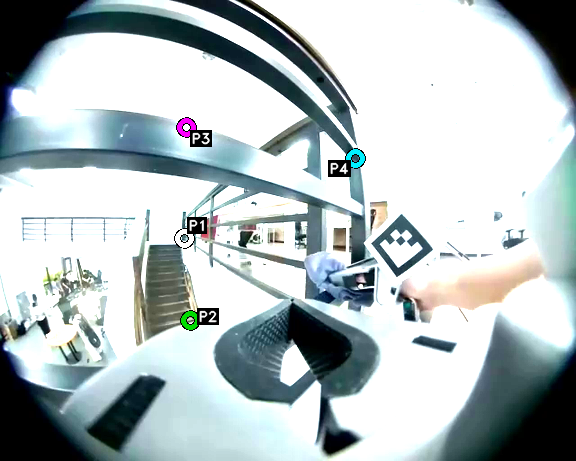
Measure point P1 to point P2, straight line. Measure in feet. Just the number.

11.1

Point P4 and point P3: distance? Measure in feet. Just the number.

1.3

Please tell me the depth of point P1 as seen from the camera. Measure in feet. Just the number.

15.5

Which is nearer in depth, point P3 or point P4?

point P3

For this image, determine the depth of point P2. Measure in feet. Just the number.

8.8

